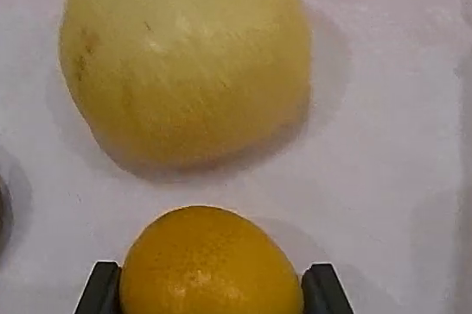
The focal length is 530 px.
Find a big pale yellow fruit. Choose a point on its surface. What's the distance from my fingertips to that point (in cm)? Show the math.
Where the fingertips would meet: pixel (216, 289), depth: about 12.9 cm
Big pale yellow fruit: pixel (183, 46), depth: about 11.7 cm
Ahead = object depth - fingertip depth = 11.7 - 12.9 = -1.2 cm
Right of the fingertips: about -0.7 cm
Down from the fingertips: about -5.8 cm
Total distance = sqrt(ahead^2 + right^2 + down^2) = sqrt((-1.2)^2 + (-0.7)^2 + (-5.8)^2) = 6.0 cm
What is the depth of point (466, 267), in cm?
12.7
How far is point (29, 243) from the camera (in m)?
0.145
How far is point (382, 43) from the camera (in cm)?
16.4
